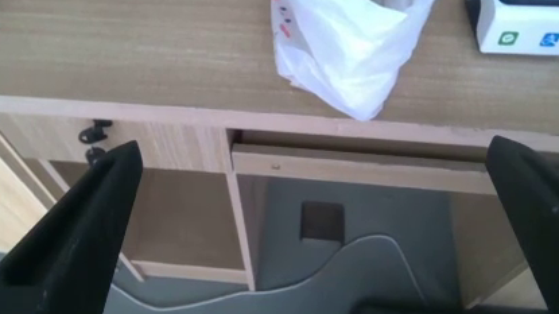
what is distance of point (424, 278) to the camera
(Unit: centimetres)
~106.1 cm
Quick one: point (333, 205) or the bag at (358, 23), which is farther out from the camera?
point (333, 205)
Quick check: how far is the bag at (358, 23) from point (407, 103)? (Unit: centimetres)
~12.7 cm
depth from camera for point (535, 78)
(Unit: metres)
~0.482 m
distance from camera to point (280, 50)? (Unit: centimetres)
~44.6 cm
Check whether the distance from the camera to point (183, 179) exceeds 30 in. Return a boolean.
true
